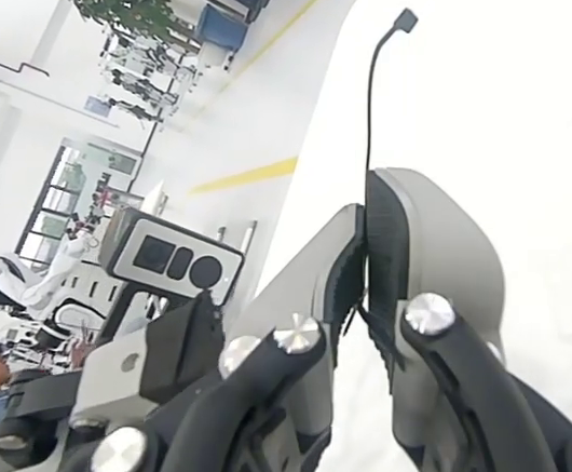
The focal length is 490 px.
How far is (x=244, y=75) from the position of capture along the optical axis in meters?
4.766

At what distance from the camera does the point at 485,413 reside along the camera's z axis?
2.72 inches

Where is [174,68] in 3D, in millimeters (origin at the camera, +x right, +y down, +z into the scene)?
(-1231, -1962, 5683)

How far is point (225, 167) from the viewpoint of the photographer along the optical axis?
422.2cm

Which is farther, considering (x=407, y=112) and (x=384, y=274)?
(x=407, y=112)

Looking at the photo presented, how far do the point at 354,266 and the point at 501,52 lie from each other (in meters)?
0.276

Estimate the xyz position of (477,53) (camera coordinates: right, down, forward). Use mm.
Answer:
(147, -139, 336)

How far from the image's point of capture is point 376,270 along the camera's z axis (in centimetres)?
11.5

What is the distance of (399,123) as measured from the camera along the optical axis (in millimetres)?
413

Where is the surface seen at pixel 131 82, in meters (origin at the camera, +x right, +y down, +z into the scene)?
(-1.761, -1.844, 5.903)

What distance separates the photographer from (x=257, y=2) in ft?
15.947

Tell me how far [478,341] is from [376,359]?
0.267 meters

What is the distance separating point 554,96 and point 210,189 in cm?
431.3

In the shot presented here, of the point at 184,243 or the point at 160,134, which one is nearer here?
the point at 184,243

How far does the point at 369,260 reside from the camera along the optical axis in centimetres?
11.8

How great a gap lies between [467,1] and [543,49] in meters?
0.129

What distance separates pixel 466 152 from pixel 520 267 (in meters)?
0.104

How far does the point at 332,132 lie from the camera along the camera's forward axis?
556 millimetres

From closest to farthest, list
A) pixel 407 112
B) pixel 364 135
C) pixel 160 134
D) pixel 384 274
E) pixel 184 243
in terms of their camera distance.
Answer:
pixel 384 274, pixel 184 243, pixel 407 112, pixel 364 135, pixel 160 134

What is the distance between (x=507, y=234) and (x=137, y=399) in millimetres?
197

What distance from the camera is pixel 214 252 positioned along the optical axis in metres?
0.276

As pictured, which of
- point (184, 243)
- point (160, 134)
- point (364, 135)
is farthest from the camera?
point (160, 134)

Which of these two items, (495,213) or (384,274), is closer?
(384,274)
